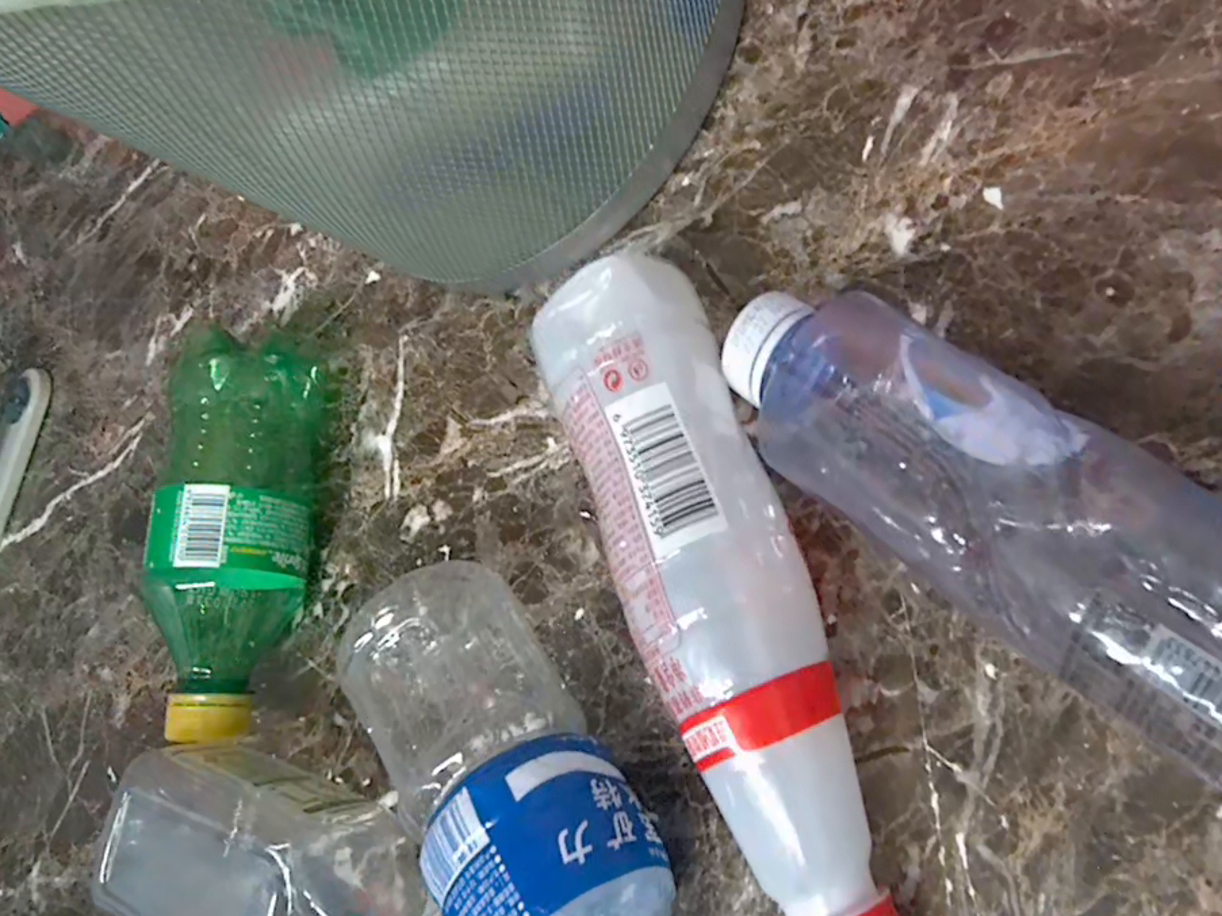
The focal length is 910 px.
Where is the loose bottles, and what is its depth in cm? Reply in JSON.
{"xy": [532, 865], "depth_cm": 24.5}
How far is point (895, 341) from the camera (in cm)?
23.6
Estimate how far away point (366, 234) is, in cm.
33.5
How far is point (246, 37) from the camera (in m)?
0.24
